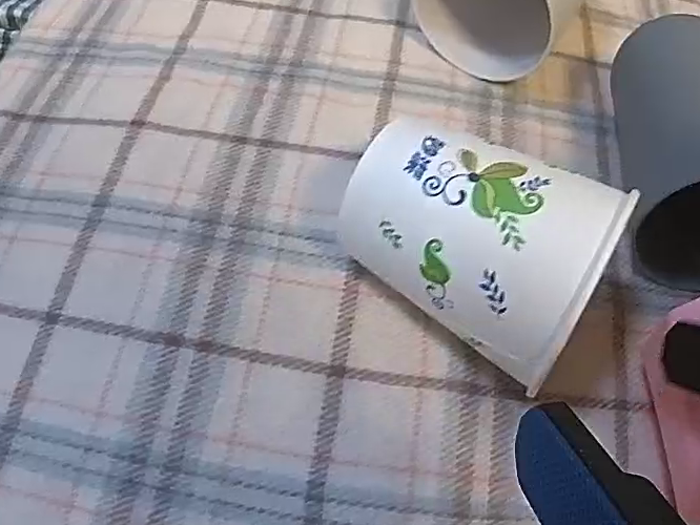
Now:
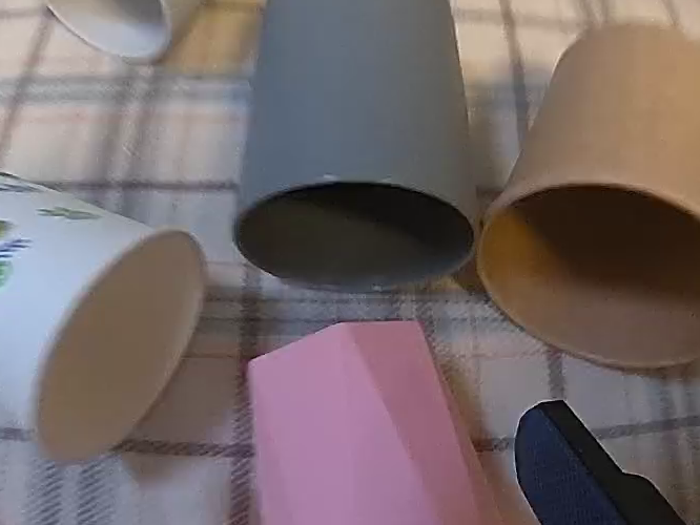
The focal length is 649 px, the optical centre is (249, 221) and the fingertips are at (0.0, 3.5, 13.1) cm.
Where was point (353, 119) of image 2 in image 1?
out of view
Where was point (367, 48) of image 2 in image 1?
out of view
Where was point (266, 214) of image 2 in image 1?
[667, 204]
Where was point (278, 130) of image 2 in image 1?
[662, 142]
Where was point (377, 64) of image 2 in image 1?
out of view
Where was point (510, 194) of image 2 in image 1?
out of view
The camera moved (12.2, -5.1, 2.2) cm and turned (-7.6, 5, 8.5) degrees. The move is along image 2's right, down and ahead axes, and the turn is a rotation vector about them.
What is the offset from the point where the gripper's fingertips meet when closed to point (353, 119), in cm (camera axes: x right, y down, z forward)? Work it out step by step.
Match in image 1: out of view, so can't triangulate
Estimated depth ≈ 16.5 cm
Right of the camera = (x - centre x) · depth / focal length = (353 - 249) · 16.5 / 649 = 2.6 cm
Down from the camera = (y - centre y) · depth / focal length = (119 - 221) · 16.5 / 649 = -2.6 cm
Offset = (right, down, depth) - fingertips = (2.6, -2.6, 16.5) - (0.0, 3.5, 13.1) = (2.6, -6.1, 3.4) cm
Between the fingers? no
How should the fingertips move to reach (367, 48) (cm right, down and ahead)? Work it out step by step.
Match in image 1: out of view, so can't triangulate
Estimated depth ≈ 17.8 cm
Right of the camera ≈ 3.3 cm
Down from the camera ≈ -4.9 cm
Offset = (right, down, depth) - fingertips = (3.3, -4.9, 17.8) - (0.0, 3.5, 13.1) = (3.3, -8.4, 4.7) cm
Between the fingers? no
